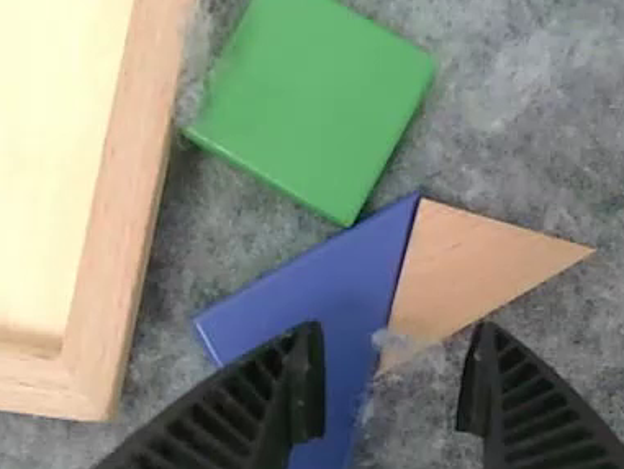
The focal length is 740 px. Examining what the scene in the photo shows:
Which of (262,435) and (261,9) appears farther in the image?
(261,9)

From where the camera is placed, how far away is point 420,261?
0.447 feet

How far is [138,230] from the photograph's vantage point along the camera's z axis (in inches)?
5.28

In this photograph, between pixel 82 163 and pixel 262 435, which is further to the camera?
pixel 82 163

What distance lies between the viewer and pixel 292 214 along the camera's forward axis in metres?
0.144

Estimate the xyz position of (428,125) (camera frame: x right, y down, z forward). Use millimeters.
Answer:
(23, -21, 143)

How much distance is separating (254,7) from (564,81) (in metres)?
0.063

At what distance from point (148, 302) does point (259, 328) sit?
0.074ft

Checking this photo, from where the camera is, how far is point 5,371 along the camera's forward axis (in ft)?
0.432

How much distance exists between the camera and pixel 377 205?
0.469 feet

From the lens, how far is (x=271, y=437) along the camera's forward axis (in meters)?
0.106

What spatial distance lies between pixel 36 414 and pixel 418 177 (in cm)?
8.0

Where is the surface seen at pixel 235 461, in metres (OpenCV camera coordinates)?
(-0.010, 0.029, 0.097)

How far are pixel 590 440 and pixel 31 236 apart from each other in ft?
0.335

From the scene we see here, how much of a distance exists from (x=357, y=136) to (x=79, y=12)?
0.188 ft

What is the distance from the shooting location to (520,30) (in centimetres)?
14.5

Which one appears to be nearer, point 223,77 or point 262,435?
point 262,435

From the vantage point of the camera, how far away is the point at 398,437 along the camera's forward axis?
0.454 ft

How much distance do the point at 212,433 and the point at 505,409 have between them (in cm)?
4.2

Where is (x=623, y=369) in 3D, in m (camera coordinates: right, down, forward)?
(0.063, 0.028, 0.146)

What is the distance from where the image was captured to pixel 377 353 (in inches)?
5.36
